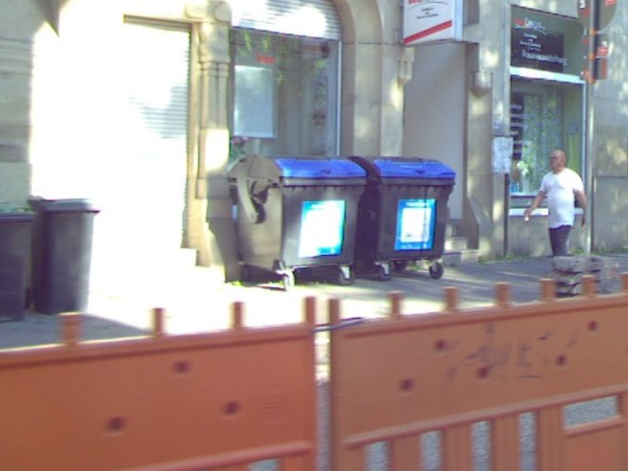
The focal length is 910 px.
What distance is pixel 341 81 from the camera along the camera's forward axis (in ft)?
40.0

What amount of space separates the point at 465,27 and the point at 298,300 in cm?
540

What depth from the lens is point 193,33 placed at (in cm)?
1087

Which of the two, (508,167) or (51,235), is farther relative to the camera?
(508,167)

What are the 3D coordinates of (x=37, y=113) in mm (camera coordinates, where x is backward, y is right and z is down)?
(-9478, -2788, -1201)

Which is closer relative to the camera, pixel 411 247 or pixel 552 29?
pixel 411 247

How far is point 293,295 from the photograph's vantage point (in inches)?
391

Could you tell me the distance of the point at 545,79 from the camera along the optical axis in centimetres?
1536

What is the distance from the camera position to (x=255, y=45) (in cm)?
1257

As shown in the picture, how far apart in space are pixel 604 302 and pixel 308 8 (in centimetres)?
536

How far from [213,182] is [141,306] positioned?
212cm

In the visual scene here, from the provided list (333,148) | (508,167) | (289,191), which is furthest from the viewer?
(508,167)

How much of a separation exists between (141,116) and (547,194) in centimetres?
516

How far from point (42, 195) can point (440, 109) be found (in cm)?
663

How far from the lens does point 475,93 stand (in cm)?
1340

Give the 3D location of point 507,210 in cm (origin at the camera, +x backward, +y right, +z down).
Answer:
(-1413, 304, -37)

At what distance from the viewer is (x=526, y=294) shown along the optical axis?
9.95 metres

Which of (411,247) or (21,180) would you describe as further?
(411,247)

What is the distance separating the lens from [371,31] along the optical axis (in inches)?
474

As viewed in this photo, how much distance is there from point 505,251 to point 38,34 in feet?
25.0

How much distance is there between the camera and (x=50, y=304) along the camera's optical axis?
8.93 m

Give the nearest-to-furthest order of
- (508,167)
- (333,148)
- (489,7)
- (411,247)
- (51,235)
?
(51,235) → (411,247) → (333,148) → (489,7) → (508,167)

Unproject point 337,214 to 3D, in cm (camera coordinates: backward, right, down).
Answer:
(-1054, 28, -24)
